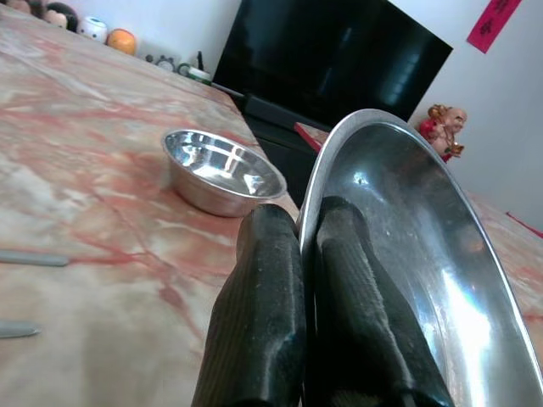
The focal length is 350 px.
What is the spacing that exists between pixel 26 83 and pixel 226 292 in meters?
0.52

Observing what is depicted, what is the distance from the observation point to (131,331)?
0.689 ft

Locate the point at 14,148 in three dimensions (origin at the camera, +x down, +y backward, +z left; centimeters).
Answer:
(-5.1, -31.3, 23.8)

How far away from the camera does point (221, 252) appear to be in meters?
0.32

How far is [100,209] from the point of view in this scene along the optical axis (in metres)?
0.29

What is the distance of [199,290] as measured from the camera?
26.5 cm

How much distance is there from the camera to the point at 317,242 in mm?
84

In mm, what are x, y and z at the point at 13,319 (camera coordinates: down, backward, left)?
(62, -184, 141)

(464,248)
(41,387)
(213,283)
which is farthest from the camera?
(213,283)

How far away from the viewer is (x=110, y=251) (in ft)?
0.85

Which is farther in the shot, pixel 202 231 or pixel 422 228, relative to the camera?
pixel 202 231

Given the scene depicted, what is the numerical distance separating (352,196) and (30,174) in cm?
27.8

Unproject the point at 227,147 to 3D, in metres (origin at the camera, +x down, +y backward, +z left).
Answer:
(-0.070, -0.431, 0.059)

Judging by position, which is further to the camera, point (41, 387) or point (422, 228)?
point (422, 228)

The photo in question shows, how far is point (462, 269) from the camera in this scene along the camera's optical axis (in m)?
0.22

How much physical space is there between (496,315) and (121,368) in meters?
0.22

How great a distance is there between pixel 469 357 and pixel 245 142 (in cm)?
50.5

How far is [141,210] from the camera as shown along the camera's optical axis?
12.51 inches

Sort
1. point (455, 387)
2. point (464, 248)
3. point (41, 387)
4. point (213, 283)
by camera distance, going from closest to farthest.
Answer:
point (41, 387) < point (455, 387) < point (464, 248) < point (213, 283)

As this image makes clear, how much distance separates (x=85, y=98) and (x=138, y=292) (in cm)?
36.6

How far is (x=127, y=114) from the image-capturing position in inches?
19.64

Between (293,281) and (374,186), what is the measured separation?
129 millimetres

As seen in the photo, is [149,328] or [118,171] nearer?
[149,328]
